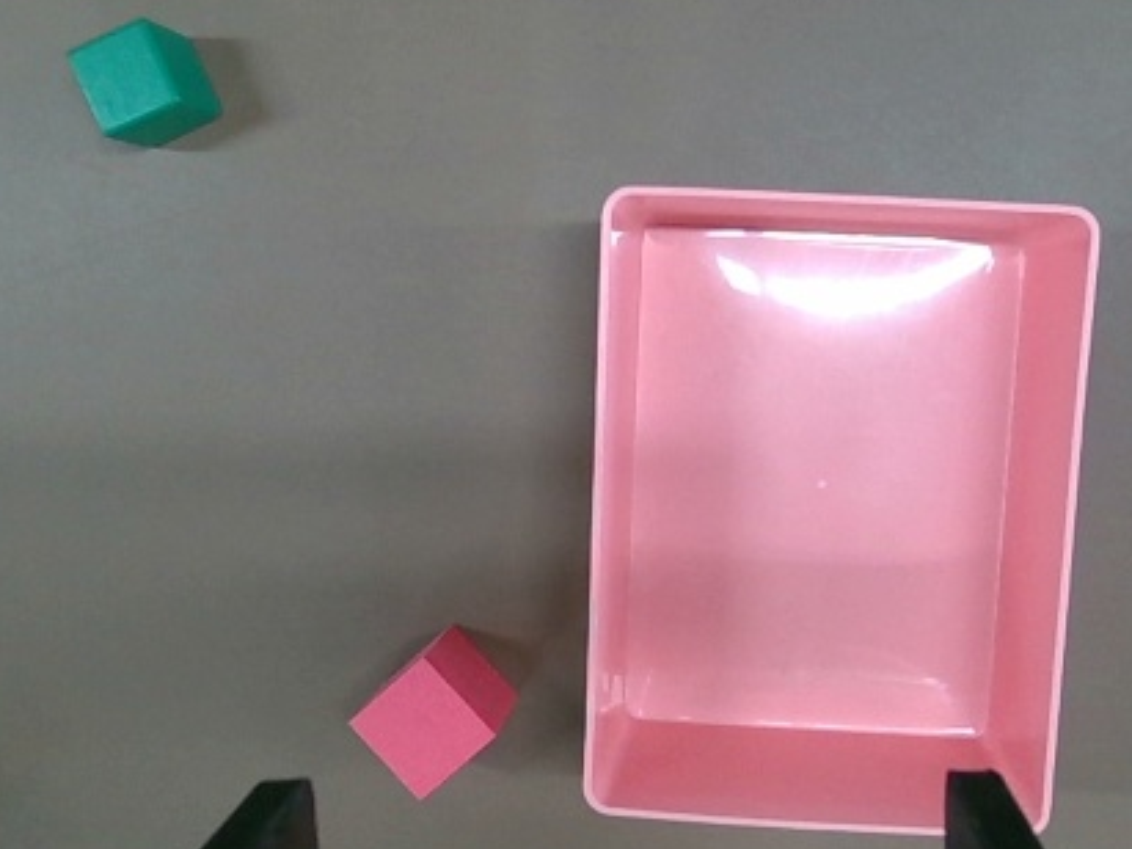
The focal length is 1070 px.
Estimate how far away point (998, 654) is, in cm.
62.4
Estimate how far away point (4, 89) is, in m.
0.62
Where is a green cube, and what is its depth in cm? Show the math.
Pixel: (141, 75)
Edges: (118, 29), (173, 138)
Span in the image = √((173 − 118)² + (138 − 29)²) = 122 px
True span ≈ 6.3 cm
Depth = focal length × true span / span in the image = 1070 × 6.3 / 122 = 55.3 cm
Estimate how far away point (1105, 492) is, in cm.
62.2
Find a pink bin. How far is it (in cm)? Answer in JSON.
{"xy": [841, 379], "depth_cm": 61.9}
